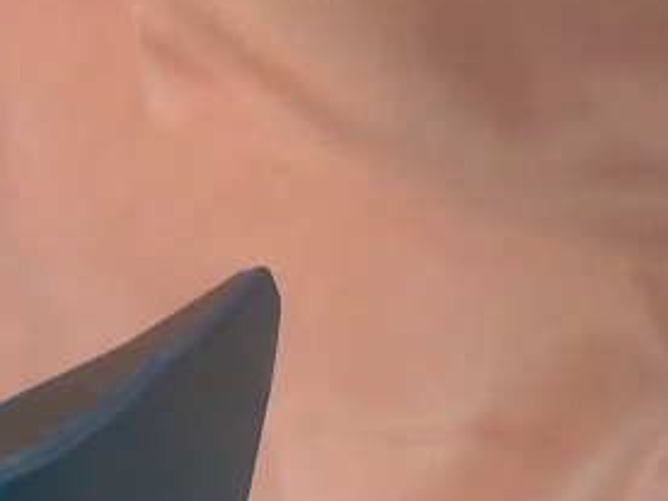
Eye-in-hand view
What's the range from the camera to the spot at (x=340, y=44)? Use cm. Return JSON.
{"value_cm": 20.0}

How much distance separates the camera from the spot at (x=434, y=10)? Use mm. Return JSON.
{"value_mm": 183}

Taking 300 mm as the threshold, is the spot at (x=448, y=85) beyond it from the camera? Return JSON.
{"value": false}

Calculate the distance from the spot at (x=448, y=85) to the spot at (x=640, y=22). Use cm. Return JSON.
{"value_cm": 4.4}

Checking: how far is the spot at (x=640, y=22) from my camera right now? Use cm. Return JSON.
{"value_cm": 16.0}

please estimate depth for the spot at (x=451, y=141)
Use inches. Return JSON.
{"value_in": 7.8}

